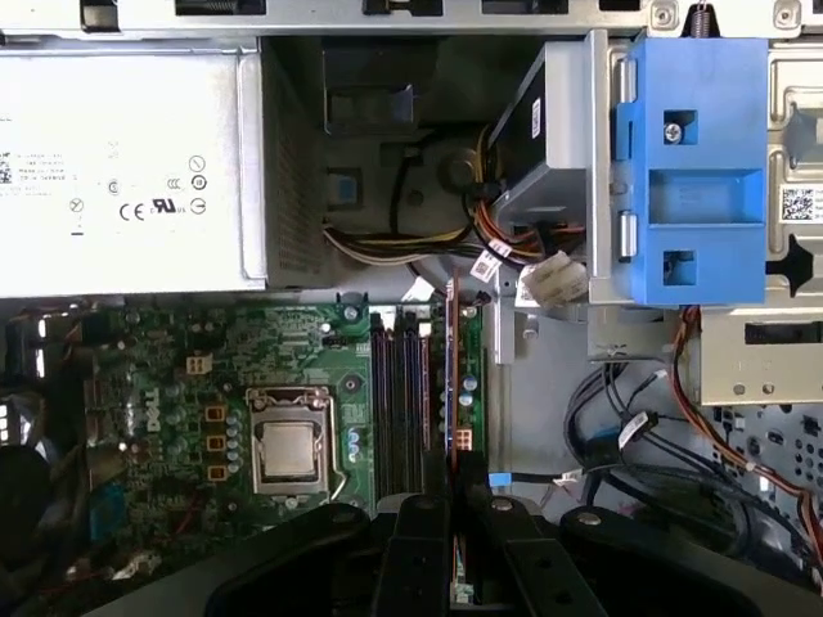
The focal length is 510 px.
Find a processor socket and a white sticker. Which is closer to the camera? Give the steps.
Processor socket: at (289, 451), depth ≈ 30.7 cm
White sticker: at (800, 203), depth ≈ 16.4 cm
Compare the depths: 16.4 < 30.7
Closer: white sticker
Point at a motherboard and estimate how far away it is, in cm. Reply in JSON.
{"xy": [193, 386], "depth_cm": 30.8}
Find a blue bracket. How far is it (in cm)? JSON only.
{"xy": [693, 167], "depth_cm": 15.5}
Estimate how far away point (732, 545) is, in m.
0.272
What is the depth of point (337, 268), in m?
0.316
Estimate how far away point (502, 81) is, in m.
0.215
